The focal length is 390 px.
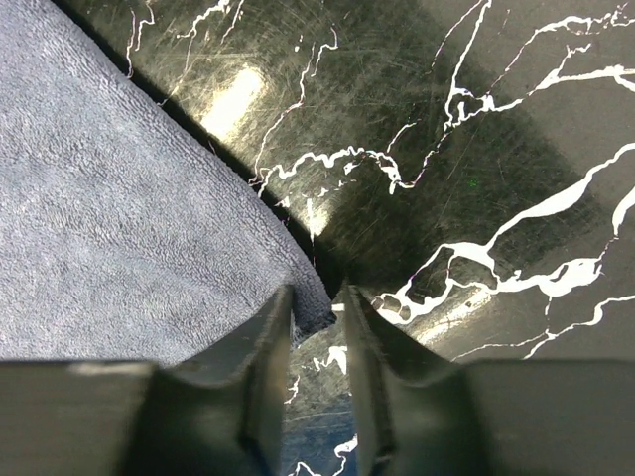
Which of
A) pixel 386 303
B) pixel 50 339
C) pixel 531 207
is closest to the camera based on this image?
pixel 531 207

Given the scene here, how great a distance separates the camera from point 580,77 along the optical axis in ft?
0.396

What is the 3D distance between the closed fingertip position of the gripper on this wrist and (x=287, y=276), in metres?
0.013

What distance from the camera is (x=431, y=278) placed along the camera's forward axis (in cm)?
15.0

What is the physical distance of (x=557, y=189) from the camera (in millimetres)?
132

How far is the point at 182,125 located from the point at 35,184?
75mm

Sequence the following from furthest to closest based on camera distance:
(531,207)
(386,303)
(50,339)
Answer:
(50,339), (386,303), (531,207)

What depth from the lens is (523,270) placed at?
14.2 centimetres

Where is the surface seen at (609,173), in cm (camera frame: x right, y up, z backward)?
(9.5, 2.3, -12.7)

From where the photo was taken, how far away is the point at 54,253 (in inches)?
6.98

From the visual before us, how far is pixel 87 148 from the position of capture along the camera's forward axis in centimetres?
15.7

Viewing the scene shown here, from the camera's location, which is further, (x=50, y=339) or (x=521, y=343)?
(x=50, y=339)

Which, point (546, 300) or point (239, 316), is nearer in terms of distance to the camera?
point (546, 300)

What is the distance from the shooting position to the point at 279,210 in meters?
0.156

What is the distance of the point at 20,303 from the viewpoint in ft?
0.638

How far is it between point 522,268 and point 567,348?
0.037 m

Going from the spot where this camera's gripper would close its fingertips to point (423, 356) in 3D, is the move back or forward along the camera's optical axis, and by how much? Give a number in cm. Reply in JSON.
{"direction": "back", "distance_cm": 6.9}

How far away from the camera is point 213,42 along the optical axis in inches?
5.59

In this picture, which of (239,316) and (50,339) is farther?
(50,339)

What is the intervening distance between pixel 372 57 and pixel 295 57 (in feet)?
0.090

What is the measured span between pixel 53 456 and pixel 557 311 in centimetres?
15.8

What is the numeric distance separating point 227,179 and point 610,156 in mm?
133

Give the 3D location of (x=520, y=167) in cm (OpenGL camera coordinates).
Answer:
(6.8, 2.6, -13.2)

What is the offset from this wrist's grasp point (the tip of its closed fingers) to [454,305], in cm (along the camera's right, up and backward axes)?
(5.4, -0.5, -0.2)

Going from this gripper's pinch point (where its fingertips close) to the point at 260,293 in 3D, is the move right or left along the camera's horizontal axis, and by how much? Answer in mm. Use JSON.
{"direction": "left", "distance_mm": 23}

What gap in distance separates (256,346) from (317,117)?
89 mm

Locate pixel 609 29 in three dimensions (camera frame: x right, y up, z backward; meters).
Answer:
(0.087, 0.064, -0.116)
